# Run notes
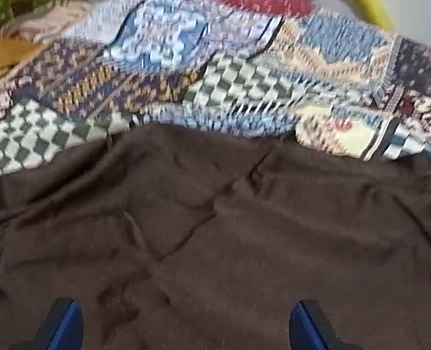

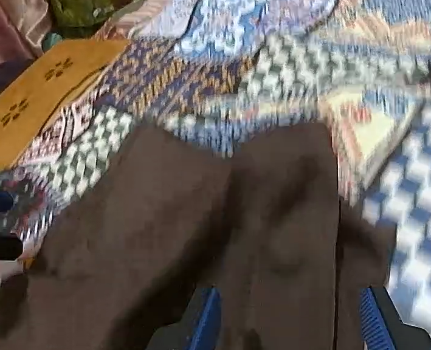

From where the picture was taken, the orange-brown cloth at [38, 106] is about 0.671 m away.
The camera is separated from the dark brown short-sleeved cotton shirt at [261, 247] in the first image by 0.201 m.
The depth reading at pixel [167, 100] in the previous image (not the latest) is 0.449 m.
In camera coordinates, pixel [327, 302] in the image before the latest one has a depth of 0.178 m.
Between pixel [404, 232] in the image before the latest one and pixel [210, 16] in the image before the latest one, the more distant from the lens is pixel [210, 16] in the image before the latest one.
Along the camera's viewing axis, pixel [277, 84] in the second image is 0.400 m out.
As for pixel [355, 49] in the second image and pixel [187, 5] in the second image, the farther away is pixel [187, 5] in the second image.
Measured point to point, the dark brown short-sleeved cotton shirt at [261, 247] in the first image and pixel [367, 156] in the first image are 0.117 m apart.
